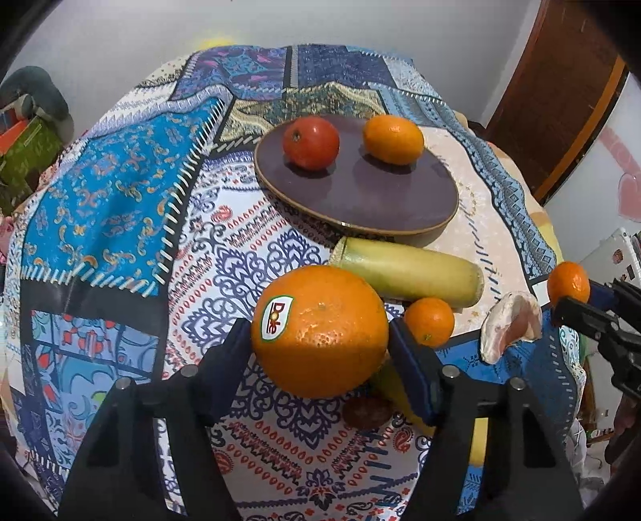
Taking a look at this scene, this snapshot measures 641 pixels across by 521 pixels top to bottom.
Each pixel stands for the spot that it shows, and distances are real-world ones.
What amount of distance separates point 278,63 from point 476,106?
78.65 inches

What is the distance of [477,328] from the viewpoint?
15.9cm

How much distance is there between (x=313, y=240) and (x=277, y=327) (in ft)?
0.306

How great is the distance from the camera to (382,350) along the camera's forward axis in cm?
10.3

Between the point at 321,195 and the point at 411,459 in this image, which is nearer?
the point at 411,459

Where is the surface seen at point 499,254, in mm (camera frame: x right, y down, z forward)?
(184, -4, 206)

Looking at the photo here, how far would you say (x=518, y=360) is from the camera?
15.2 cm

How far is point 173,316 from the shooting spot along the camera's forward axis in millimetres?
135

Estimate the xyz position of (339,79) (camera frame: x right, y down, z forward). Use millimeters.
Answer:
(31, -307, 342)

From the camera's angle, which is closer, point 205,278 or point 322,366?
point 322,366

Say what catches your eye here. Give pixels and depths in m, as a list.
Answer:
- smooth tomato [310,142]: 0.182 m
- big dimpled orange [319,331]: 0.093 m
- peeled segment [511,325]: 0.148 m
- round purple plate [384,196]: 0.209 m

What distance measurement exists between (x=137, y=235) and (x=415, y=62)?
5.509 feet

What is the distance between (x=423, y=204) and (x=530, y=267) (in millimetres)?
158

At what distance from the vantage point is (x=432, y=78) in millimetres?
1211

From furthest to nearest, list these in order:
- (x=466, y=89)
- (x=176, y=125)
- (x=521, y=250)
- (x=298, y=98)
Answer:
(x=466, y=89)
(x=298, y=98)
(x=176, y=125)
(x=521, y=250)

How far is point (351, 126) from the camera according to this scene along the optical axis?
25.6 cm

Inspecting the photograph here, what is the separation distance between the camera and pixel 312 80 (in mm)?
351

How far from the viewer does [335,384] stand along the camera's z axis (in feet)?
0.309
